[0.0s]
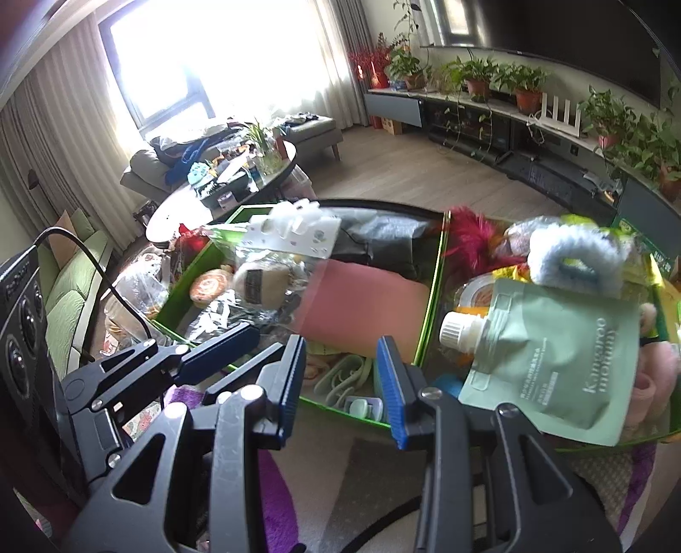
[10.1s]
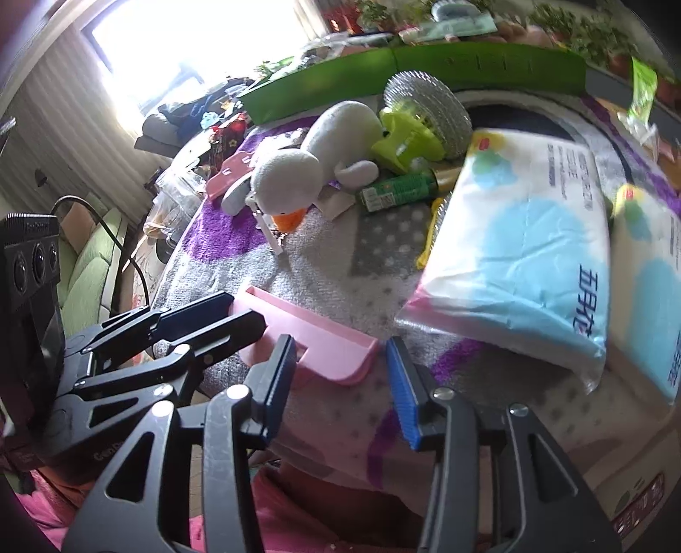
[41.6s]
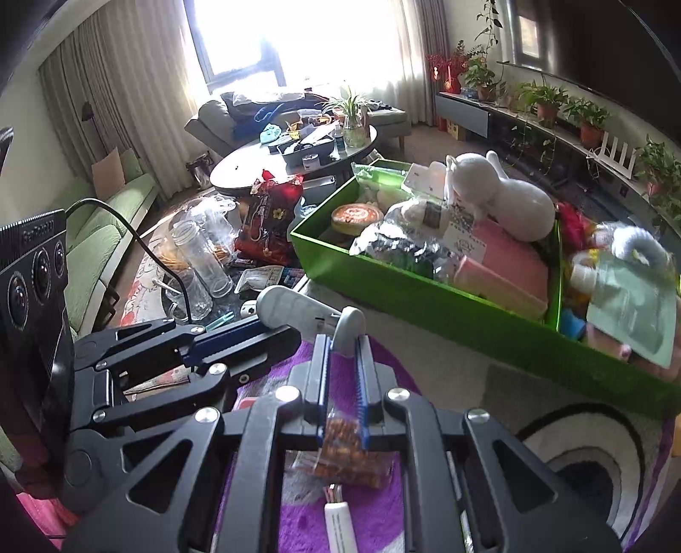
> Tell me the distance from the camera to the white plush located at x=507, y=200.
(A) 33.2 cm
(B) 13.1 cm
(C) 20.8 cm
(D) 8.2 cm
(C) 20.8 cm
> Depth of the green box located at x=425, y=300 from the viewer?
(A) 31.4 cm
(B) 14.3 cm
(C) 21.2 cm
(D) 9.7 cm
(C) 21.2 cm
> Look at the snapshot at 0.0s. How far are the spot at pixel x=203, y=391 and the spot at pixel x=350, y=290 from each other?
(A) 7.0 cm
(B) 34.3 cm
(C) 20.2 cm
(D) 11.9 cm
(C) 20.2 cm
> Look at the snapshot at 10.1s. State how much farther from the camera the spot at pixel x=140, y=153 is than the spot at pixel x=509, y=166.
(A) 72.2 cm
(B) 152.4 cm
(B) 152.4 cm
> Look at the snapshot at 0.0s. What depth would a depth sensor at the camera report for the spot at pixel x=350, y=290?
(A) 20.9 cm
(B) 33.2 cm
(A) 20.9 cm
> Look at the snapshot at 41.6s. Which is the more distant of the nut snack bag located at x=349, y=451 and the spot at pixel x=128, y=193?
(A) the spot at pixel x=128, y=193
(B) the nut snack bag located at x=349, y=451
(A) the spot at pixel x=128, y=193
